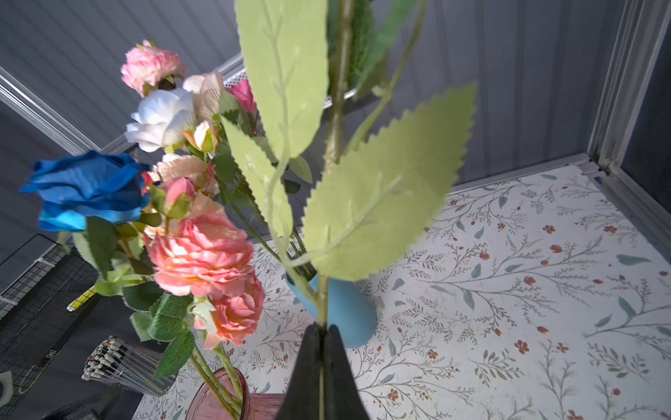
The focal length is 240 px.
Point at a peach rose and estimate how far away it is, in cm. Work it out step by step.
Position in the image: (201, 258)
Edge pixels: (200, 215), (200, 295)
Apparent span = 295 - 215 = 80 px
Actual span ≈ 5.9 cm
Distance = focal length · actual span / apparent span = 240 · 5.9 / 80 = 17.7 cm
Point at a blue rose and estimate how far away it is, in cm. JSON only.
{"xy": [92, 184], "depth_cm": 14.8}
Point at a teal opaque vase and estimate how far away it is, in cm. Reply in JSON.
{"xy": [352, 314], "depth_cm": 40.8}
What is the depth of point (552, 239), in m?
0.421
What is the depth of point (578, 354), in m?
0.321
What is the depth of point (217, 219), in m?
0.205
